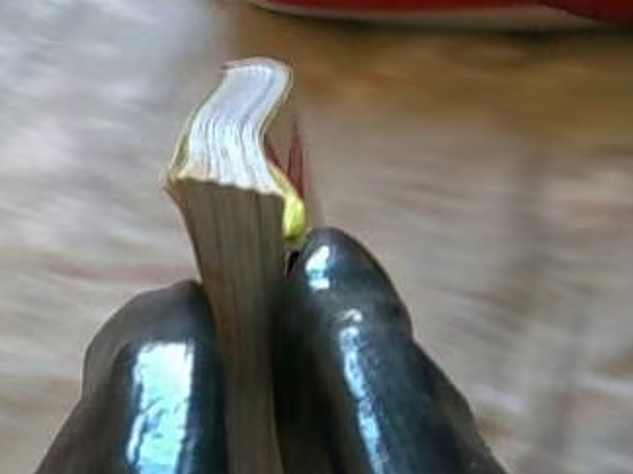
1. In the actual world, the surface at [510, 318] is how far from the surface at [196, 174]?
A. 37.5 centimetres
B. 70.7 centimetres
A.
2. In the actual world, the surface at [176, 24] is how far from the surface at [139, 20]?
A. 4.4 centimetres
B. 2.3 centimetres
A.
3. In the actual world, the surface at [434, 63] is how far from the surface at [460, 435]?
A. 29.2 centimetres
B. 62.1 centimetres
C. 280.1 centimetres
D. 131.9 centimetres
B.
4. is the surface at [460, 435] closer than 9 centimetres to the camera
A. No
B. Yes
B.
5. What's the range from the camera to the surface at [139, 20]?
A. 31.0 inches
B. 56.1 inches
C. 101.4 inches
A.
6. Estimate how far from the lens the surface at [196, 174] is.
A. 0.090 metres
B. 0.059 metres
A.
